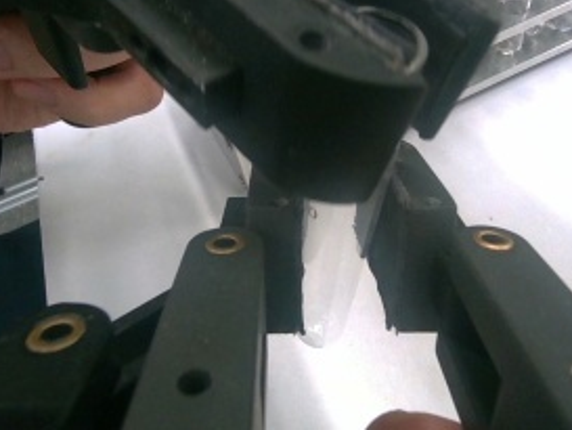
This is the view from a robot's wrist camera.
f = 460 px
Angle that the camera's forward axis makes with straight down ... 38 deg
